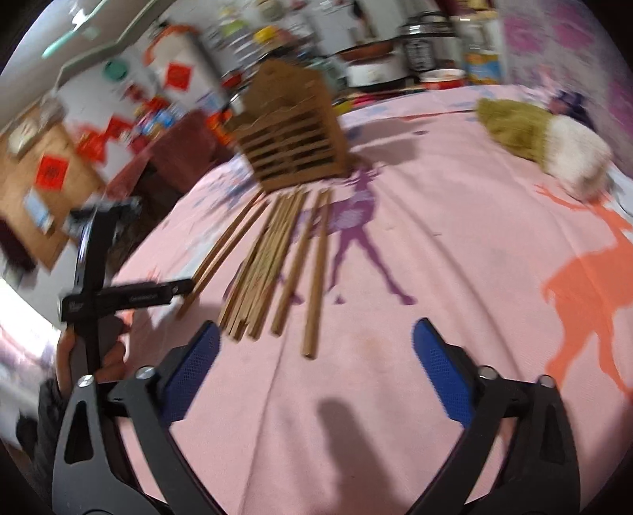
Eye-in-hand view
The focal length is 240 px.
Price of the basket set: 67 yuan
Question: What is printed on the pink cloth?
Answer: It has purple and orange deer-like figures printed on it.

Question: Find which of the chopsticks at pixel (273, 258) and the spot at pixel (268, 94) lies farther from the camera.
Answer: The spot at pixel (268, 94)

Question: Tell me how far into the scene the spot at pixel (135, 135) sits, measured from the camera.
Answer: Approximately 129.4 centimeters

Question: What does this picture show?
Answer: A gripper is held over a pink patterned cloth with several thin wooden sticks and a slatted wooden basket on it, in a cluttered room with another hand-held device at the left.

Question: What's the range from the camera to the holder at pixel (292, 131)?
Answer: Approximately 29.1 centimeters

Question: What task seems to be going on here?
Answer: Picking up or tidying wooden sticks

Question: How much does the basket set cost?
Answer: The basket set costs 67 yuan.

